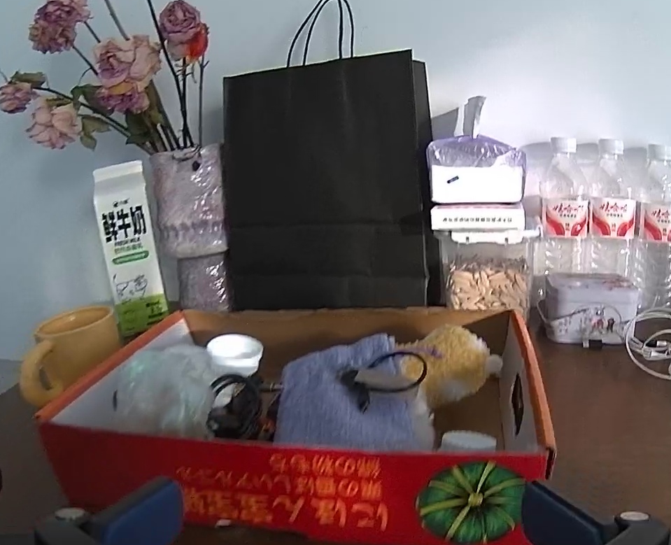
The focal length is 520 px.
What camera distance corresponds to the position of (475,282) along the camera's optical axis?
22.62 inches

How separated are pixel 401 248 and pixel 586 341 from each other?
23.5 cm

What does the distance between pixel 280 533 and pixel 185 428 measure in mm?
87

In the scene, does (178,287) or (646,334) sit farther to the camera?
(178,287)

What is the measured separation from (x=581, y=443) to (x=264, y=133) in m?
0.496

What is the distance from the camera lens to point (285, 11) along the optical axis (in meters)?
0.679

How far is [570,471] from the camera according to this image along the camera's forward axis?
31.5 cm

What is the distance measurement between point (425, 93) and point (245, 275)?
32.5cm

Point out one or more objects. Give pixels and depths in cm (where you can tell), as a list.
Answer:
- yellow plush toy (458, 365): 36.9 cm
- lavender cloth (345, 407): 32.9 cm
- white cap (233, 354): 37.4 cm
- short cable (385, 377)

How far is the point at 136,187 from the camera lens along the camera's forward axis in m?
0.655

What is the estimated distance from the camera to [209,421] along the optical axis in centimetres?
30.9

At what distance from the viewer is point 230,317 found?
0.504 meters

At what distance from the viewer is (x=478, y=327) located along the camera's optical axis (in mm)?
451

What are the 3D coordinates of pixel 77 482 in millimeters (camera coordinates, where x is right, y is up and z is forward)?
(-184, -139, 311)

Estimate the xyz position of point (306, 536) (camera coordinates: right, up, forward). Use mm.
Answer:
(-18, -155, 279)

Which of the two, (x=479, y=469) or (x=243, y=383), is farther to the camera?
(x=243, y=383)

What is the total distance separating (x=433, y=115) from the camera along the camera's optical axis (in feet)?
2.163
